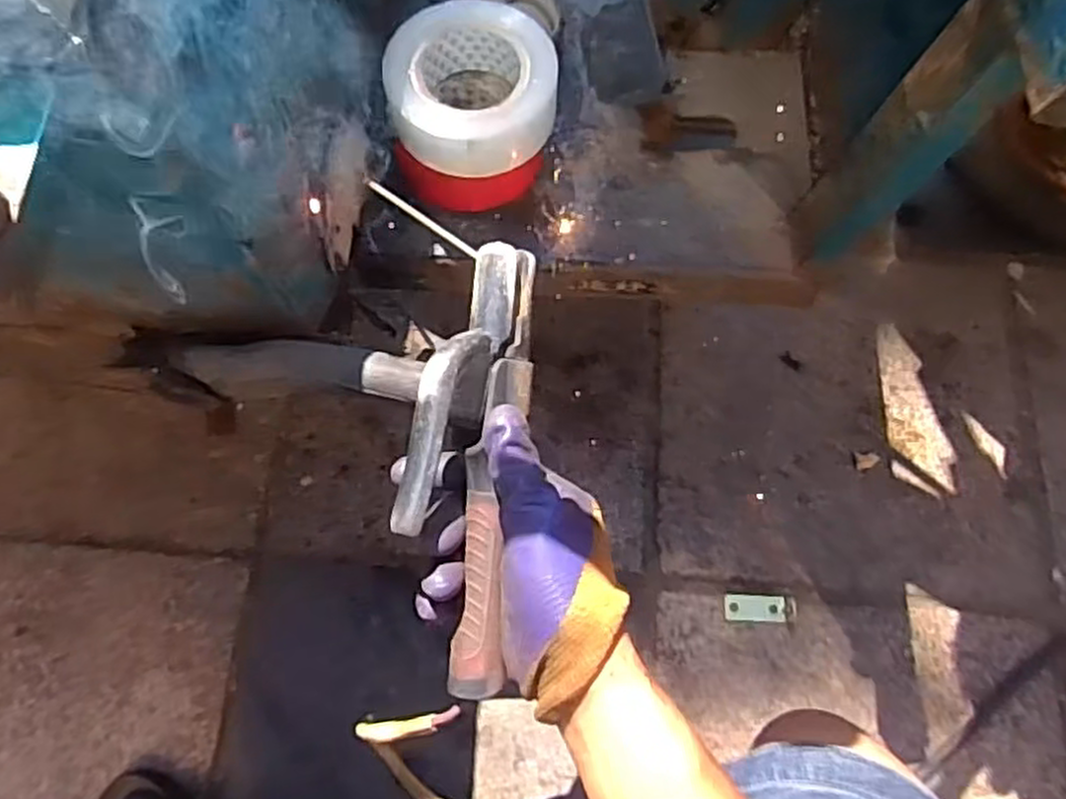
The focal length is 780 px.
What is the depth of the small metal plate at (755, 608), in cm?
79.7
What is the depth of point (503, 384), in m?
0.379
